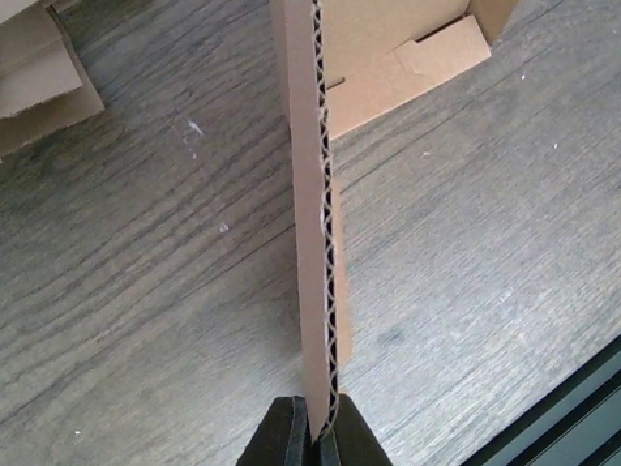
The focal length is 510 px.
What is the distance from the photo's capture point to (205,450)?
296 millimetres

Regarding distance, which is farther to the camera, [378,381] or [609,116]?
[609,116]

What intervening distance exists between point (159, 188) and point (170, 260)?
0.142ft

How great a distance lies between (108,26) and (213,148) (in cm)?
9.8

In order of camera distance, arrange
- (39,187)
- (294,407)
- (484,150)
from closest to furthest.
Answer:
(294,407)
(39,187)
(484,150)

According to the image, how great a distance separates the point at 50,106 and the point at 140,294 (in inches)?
4.49

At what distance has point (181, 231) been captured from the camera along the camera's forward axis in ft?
0.996

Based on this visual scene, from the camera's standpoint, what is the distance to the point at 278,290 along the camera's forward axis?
1.005ft

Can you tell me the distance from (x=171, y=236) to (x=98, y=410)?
108 millimetres

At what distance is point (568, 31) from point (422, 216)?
0.523 feet

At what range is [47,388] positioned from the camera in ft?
0.951

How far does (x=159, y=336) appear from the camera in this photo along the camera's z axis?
0.298m

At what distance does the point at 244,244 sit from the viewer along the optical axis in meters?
0.306

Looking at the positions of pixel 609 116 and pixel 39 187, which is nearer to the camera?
pixel 39 187

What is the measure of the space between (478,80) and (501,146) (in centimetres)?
4.5

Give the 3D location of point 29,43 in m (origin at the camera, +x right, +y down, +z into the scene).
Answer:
(-0.165, -0.111, 0.298)

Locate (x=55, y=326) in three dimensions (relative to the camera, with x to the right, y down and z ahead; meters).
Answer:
(-0.148, 0.054, 0.293)

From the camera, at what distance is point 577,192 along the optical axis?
1.077 ft

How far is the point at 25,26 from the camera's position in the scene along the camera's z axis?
0.297 metres

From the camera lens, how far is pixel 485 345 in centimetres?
31.5

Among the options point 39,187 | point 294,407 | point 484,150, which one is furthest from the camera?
point 484,150

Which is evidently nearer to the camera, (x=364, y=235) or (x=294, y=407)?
(x=294, y=407)

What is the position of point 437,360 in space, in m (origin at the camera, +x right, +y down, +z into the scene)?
(0.078, 0.078, 0.312)
